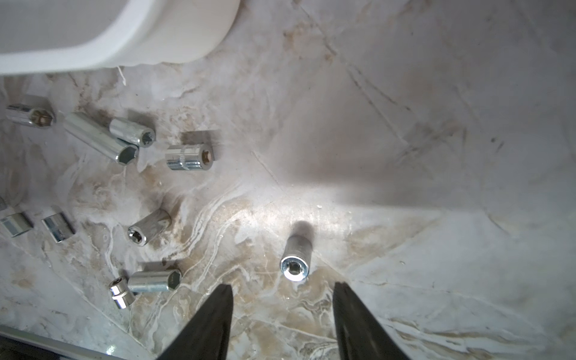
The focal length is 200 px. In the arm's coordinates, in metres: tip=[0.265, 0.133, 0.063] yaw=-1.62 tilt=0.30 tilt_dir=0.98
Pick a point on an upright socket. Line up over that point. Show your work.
Upright socket: pixel (294, 259)
Spot straight below the gripper: (303, 235)
Offset right in the image: about -0.003 m
Offset up in the image: about -0.007 m
Image right, in the arm's axes = (cos(yaw), sin(yaw)) = (cos(-1.62), sin(-1.62)) = (-0.049, -0.999)
Image up, in the arm's axes = (-sin(yaw), cos(yaw)) = (0.999, -0.049)
Move = offset right * image right + offset up * image up = -0.003 * (-0.049, -0.999) + (-0.007) * (0.999, -0.049) = (-0.007, 0.003) m
Goal = tip + move = (0.265, 0.133) + (-0.007, 0.003) = (0.258, 0.136) m
Distance to move = sqrt((-0.007)^2 + 0.003^2) = 0.008 m
Already lined up (within 0.02 m)? 0.008 < 0.02, so yes
